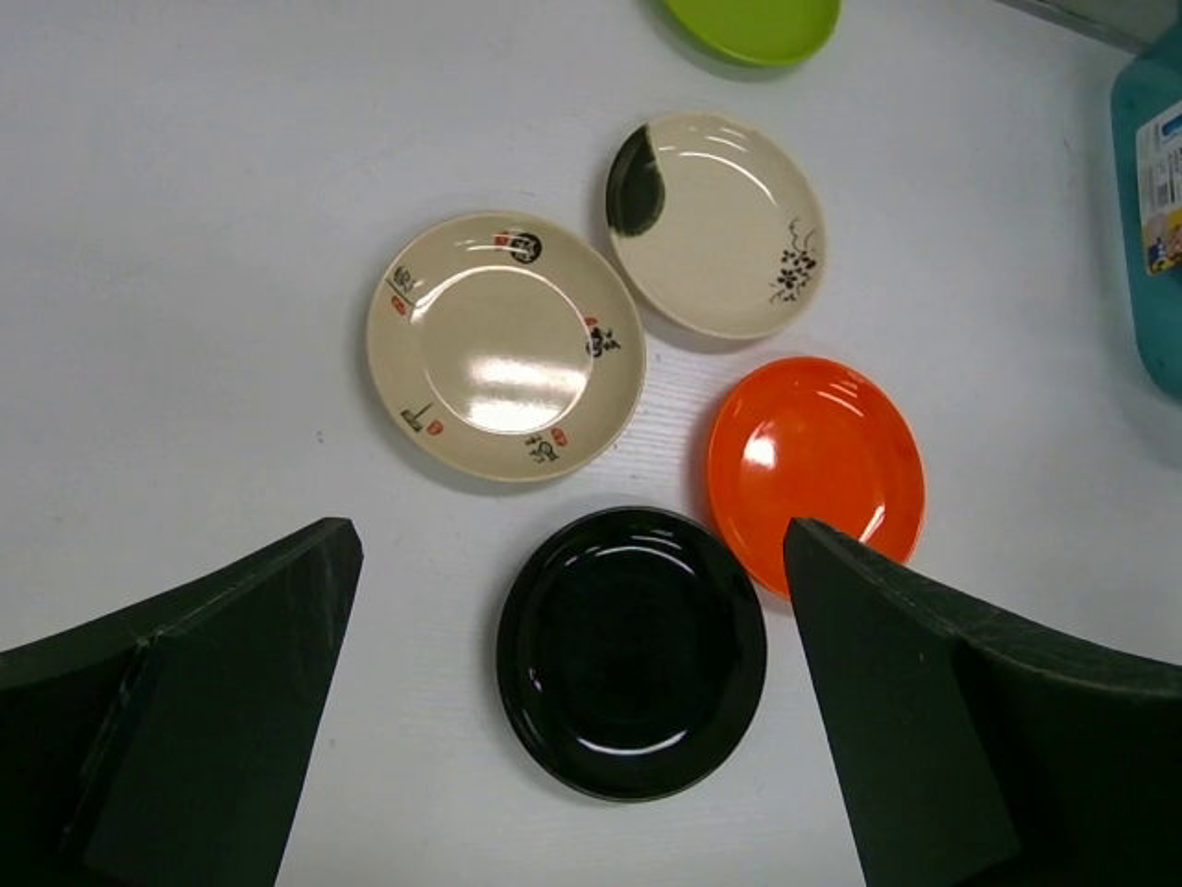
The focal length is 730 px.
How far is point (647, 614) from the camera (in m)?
0.386
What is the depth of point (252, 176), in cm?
37.5
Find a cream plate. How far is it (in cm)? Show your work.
Location: (715, 222)
Edge pixels: (629, 139), (800, 310)
Apparent size = sqrt((800 - 629)**2 + (310 - 139)**2) = 242 px
Actual size ~ 15.0 cm
Distance = focal length * actual size / apparent size = 730 * 15.0 / 242 = 45.2 cm
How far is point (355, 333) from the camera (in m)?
0.376
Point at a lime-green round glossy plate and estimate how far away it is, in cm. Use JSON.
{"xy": [758, 32], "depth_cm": 49.0}
